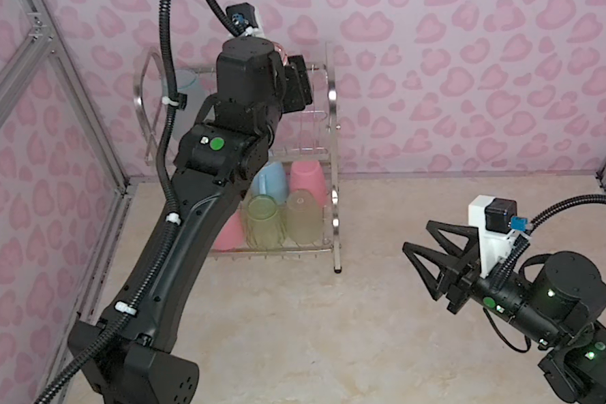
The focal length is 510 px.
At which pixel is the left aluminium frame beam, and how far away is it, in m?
(38, 41), 0.907 m
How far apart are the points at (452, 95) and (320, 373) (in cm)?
63.8
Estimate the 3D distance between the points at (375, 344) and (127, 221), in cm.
63.4
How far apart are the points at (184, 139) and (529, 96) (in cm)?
82.3
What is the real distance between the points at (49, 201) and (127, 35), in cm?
35.6
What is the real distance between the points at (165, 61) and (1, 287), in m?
0.575
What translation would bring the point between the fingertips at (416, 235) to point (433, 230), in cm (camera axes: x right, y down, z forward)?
2.4, -0.6, 1.2
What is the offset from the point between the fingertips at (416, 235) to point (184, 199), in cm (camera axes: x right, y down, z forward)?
-26.0, -4.1, -15.5
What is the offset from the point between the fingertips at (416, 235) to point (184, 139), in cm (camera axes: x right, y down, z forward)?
-26.9, -10.7, -12.6
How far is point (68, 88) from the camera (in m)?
1.029
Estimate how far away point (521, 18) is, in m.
0.974
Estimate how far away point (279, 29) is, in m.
0.980
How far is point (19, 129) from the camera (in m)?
0.901
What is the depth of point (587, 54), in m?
1.026
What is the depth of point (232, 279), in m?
1.049
